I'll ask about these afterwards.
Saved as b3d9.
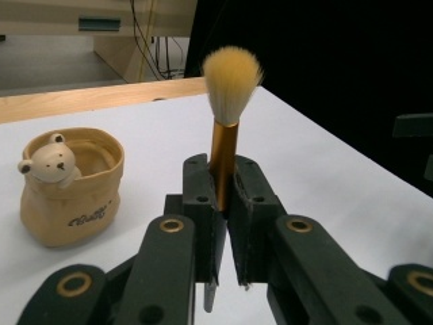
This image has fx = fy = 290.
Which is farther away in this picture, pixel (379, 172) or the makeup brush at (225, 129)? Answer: pixel (379, 172)
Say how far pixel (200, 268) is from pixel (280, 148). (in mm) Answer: 422 mm
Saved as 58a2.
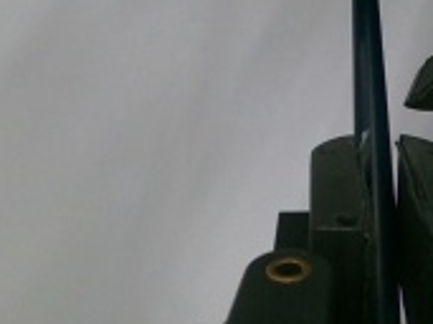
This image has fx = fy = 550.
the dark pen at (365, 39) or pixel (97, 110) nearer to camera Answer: the dark pen at (365, 39)
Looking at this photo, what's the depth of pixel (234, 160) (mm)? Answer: 218 mm
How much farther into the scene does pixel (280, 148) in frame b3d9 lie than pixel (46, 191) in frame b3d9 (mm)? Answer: 288 mm
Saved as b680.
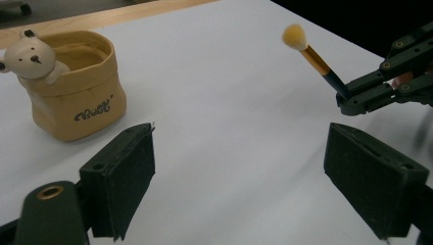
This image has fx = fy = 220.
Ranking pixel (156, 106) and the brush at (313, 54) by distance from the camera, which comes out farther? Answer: pixel (156, 106)
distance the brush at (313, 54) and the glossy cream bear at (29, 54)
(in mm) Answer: 188 mm
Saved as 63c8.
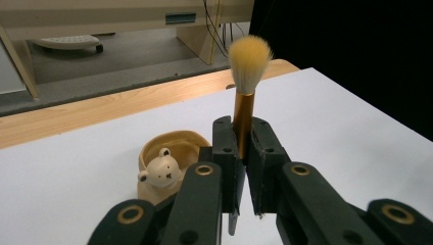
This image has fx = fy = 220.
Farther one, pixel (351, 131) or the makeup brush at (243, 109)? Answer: pixel (351, 131)
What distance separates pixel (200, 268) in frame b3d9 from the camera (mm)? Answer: 81 mm
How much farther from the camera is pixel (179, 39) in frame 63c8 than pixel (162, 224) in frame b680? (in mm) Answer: 1907 mm
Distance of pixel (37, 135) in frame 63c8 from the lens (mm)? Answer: 337 mm
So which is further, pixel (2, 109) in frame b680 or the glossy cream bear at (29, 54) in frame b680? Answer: pixel (2, 109) in frame b680
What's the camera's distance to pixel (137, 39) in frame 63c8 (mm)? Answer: 1964 mm
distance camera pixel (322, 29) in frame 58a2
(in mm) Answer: 232 mm
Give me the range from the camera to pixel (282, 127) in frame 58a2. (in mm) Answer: 220 mm
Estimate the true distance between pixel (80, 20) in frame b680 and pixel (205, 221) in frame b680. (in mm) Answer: 417 mm
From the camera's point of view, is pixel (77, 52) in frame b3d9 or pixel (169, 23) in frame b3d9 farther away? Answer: pixel (77, 52) in frame b3d9
